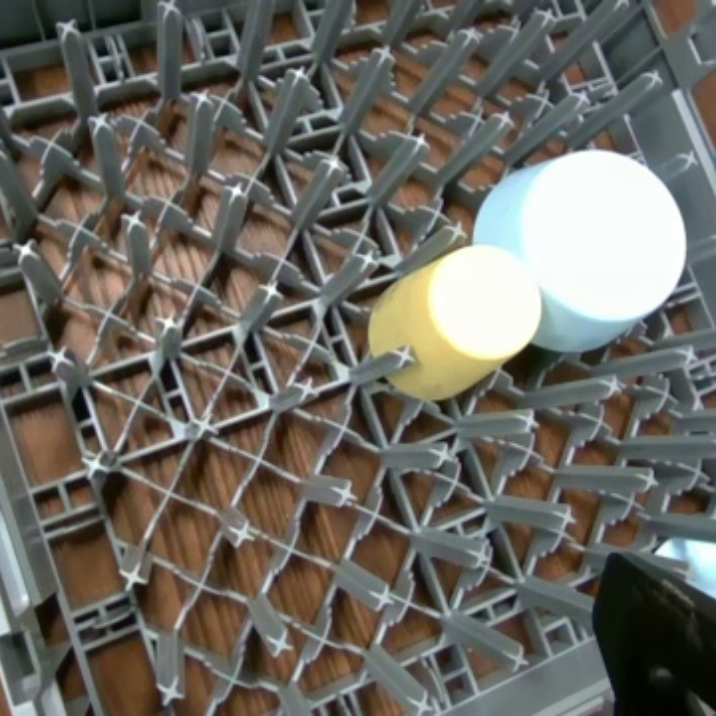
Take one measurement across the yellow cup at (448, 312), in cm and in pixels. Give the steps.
True size ≈ 6.3 cm
Edges: (419, 268), (489, 374)
Size in pixels = √((489 − 419)² + (374 − 268)²) = 127 px
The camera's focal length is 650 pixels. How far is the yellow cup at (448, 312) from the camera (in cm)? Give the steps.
Depth = focal length × true size ÷ size in pixels = 650 × 6.3 ÷ 127 = 32.2 cm
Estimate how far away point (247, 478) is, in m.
0.382
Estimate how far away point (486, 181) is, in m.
0.439
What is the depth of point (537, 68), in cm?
44.8
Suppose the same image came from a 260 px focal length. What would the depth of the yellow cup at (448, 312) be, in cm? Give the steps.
Depth = focal length × true size ÷ size in pixels = 260 × 6.3 ÷ 127 = 12.9 cm
